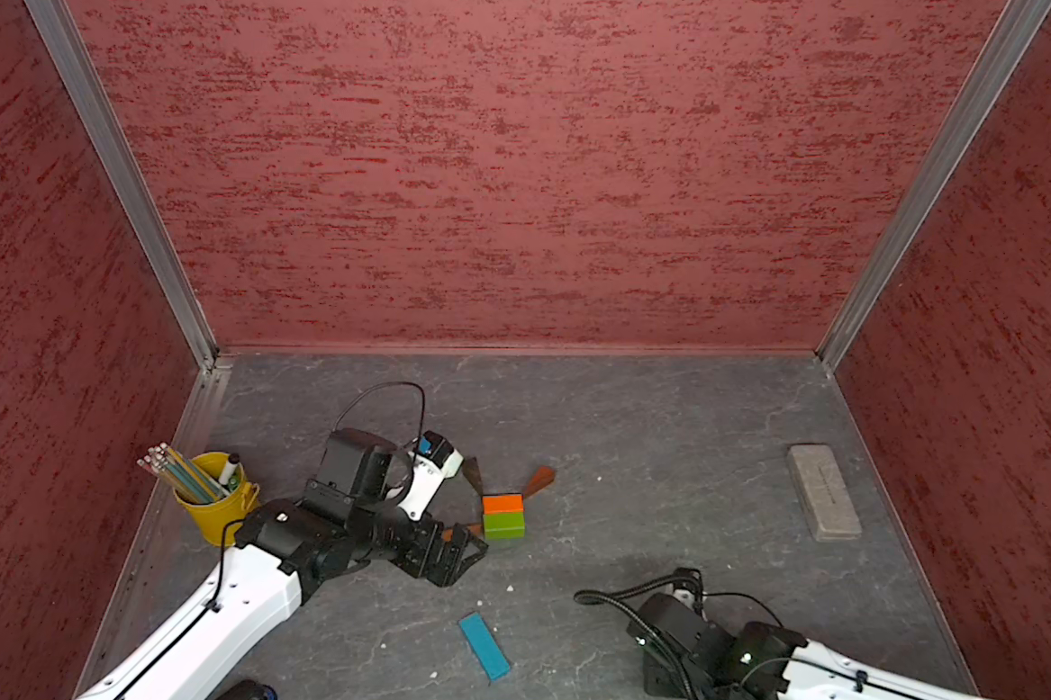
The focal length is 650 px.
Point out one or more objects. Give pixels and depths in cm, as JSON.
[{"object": "dark brown triangular block", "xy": [473, 474], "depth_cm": 103.5}, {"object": "red-orange triangular block", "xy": [543, 476], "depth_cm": 103.8}, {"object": "bundle of pencils", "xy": [187, 478], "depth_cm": 89.1}]
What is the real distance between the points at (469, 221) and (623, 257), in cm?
26.6
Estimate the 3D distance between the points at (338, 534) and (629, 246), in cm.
73.0
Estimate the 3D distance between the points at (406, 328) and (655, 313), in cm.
45.9
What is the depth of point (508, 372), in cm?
120.5
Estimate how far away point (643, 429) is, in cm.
113.0
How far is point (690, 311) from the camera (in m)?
1.187
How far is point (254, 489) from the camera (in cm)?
95.0
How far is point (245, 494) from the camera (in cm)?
92.1
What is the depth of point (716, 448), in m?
1.097
